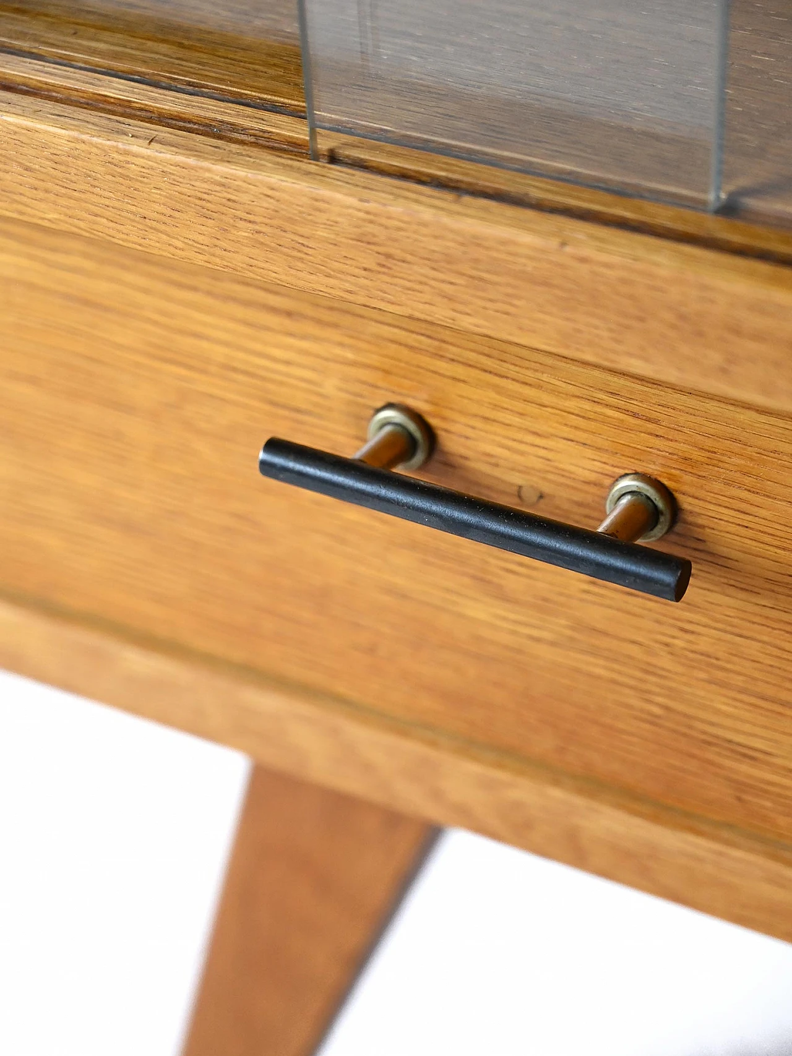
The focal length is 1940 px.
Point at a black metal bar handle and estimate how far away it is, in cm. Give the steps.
Location: (477, 519)
Opposite edges: (258, 456), (687, 583)
Size in the image = sqrt((687 - 258)^2 + (583 - 456)^2) = 447 px
True size: about 10.7 cm
Distance from the camera = focal length * true size / size in the image = 1940 * 10.7 / 447 = 46.4 cm
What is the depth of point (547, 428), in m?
0.486
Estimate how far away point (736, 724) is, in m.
0.514
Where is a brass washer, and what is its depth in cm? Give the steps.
Location: (649, 493)
Opposite edges: (618, 479), (673, 524)
Size in the image = sqrt((673 - 618)^2 + (524 - 479)^2) = 71 px
True size: about 1.8 cm
Distance from the camera = focal length * true size / size in the image = 1940 * 1.8 / 71 = 49.2 cm
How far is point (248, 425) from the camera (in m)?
0.537
